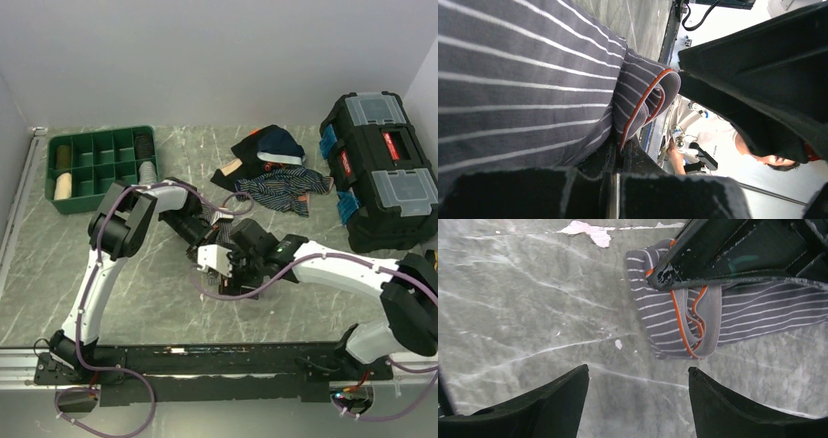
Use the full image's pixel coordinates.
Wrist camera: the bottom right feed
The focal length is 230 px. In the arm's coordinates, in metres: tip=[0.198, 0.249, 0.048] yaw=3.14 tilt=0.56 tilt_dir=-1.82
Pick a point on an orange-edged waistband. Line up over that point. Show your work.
Orange-edged waistband: at (683, 324)
Where the gripper would land: (631, 350)
Offset right in the image ≈ 0.033 m
Offset up in the image ≈ 0.028 m
Image right, in the arm's axes = (cos(yaw), sin(yaw)) = (cos(3.14), sin(3.14)) = (-1.000, 0.002)
Image up, in the arm's axes = (-sin(yaw), cos(yaw)) = (-0.002, -1.000)
Move = offset right * image right + offset up * image up = 0.033 * (-1.000, 0.002) + 0.028 * (-0.002, -1.000) = (-0.033, -0.028) m
Target = tip + move = (0.198, 0.249) + (-0.033, -0.028) = (0.165, 0.221) m
Length of the move = sqrt((-0.033)^2 + (-0.028)^2) = 0.043 m
Lined up already (within 0.02 m)? 0.043 >= 0.02, so no
